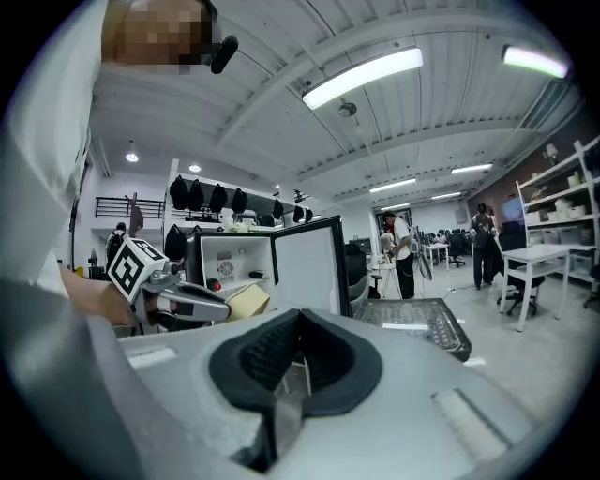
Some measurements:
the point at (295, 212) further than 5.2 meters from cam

no

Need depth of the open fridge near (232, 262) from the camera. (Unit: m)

roughly 0.80 meters

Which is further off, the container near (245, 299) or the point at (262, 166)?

the point at (262, 166)

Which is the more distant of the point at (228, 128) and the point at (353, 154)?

the point at (353, 154)

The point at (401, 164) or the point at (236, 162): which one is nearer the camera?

the point at (236, 162)

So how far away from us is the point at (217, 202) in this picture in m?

roughly 1.14 meters

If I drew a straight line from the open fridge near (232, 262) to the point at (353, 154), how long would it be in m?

roughly 2.91 meters

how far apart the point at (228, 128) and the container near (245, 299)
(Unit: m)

roughly 2.12 meters

